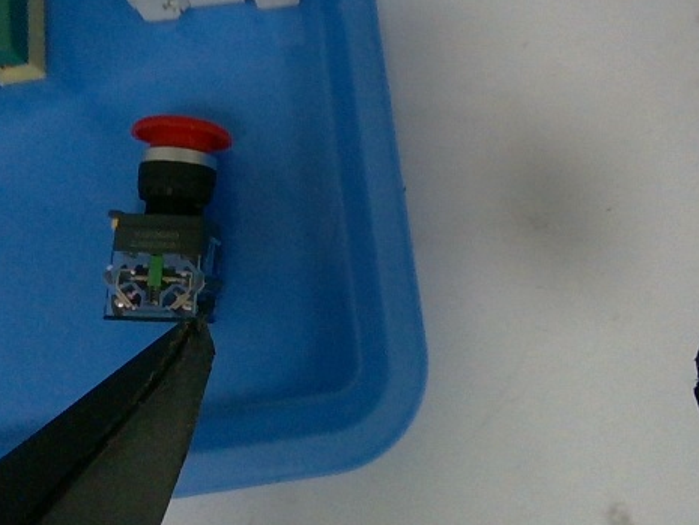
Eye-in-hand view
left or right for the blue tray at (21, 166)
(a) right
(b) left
b
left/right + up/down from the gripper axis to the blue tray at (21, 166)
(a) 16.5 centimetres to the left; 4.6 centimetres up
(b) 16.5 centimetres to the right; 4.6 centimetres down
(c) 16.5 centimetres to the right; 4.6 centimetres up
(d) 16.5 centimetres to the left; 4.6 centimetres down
d
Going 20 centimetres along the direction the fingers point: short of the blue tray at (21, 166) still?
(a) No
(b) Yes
a
